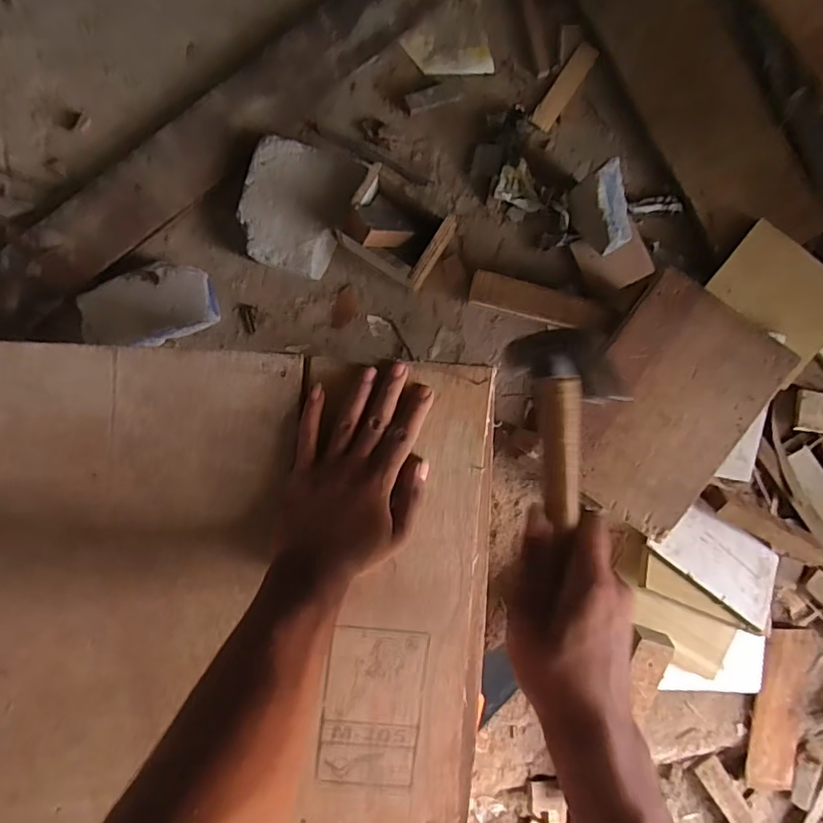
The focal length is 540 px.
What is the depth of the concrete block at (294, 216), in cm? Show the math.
Edges: (314, 146), (269, 267)
Actual span ≈ 21.3 cm
Span in pixels = √((314 - 269)² + (267 - 146)²) = 129 px
Distance from the camera = focal length × actual span / span in pixels = 540 × 21.3 / 129 = 89.2 cm
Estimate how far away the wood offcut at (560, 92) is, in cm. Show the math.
Edges: (592, 46), (537, 128)
Actual span ≈ 17.5 cm
Span in pixels = √((592 - 537)² + (128 - 46)²) = 99 px
Distance from the camera = focal length × actual span / span in pixels = 540 × 17.5 / 99 = 95.5 cm
